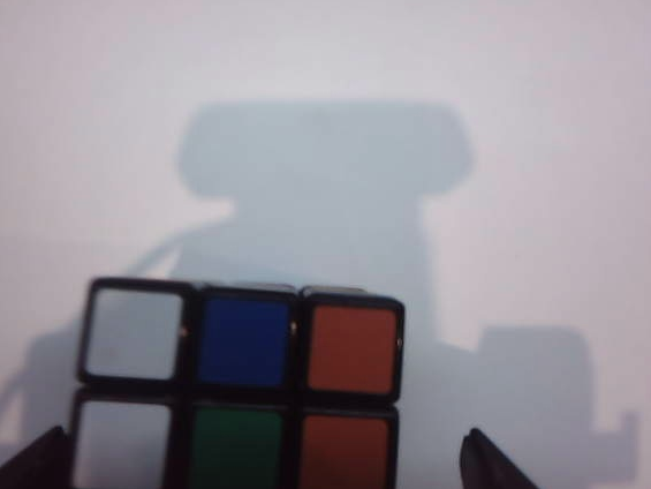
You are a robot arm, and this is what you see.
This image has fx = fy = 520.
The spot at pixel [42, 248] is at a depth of 14.8 cm.
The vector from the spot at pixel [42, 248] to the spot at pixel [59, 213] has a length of 1.1 cm.
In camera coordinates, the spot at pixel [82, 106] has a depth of 15.3 cm.
